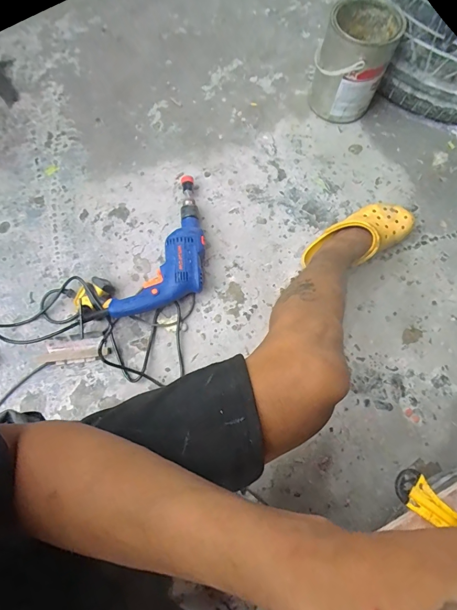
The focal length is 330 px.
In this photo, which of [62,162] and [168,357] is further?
[62,162]

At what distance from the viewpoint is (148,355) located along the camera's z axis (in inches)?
28.02

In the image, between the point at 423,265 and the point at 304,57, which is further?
the point at 304,57

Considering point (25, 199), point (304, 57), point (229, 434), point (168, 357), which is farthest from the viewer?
point (304, 57)

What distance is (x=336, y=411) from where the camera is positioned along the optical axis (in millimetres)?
697

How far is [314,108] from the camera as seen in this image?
0.894 m

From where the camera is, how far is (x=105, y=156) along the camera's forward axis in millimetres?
842

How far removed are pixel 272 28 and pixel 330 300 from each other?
3.452 feet

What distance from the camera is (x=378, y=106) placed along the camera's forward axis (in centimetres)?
91.9

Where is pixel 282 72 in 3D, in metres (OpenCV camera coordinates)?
(0.154, -0.664, 0.932)

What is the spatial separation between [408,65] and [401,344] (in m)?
0.676

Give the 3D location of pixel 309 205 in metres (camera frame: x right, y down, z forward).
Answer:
(0.204, -0.250, 0.826)

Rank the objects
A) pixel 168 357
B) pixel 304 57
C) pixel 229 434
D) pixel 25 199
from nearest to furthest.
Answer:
1. pixel 229 434
2. pixel 168 357
3. pixel 25 199
4. pixel 304 57

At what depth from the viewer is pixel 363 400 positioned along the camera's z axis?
2.291 feet

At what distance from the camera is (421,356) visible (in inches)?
28.60

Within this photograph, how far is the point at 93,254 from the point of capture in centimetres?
77.2

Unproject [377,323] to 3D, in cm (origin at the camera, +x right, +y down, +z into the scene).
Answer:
(33.1, 4.1, 74.3)

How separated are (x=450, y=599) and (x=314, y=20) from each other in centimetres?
136.6

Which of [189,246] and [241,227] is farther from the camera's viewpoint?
[241,227]

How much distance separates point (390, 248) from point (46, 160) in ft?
2.909

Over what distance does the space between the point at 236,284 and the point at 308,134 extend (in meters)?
0.473

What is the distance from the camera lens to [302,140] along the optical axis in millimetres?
880

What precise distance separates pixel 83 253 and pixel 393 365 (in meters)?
0.738
